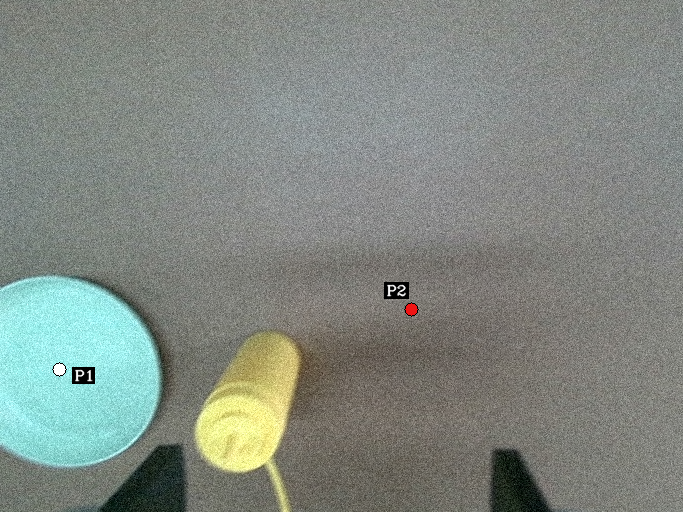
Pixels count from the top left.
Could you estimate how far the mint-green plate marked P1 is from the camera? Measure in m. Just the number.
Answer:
0.551
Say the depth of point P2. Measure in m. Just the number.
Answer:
0.530
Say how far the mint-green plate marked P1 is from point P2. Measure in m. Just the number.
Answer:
0.367
